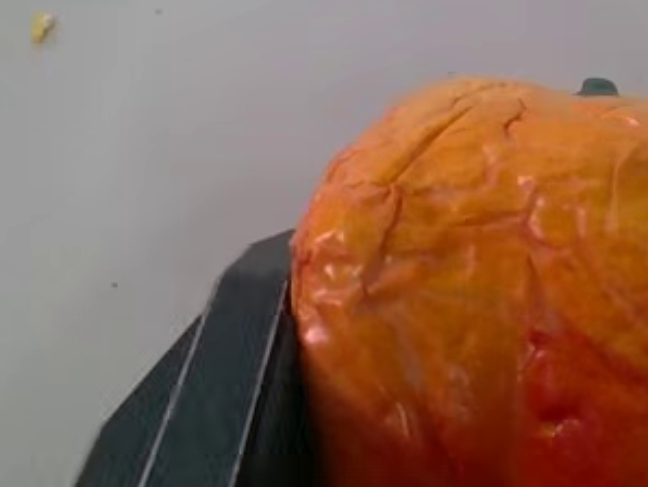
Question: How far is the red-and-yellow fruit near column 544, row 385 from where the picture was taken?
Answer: 6.1 centimeters.

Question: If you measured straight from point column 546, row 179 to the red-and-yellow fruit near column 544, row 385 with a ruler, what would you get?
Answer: 1.7 centimeters.

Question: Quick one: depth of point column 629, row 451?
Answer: 5.9 centimeters.

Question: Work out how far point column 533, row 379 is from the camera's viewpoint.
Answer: 6.1 centimeters.

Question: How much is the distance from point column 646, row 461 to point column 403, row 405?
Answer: 1.8 centimeters.

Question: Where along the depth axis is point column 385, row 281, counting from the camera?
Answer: 6.6 centimeters.

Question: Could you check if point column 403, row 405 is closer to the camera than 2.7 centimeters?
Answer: No.

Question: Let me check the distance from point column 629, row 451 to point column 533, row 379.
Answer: 0.8 centimeters.

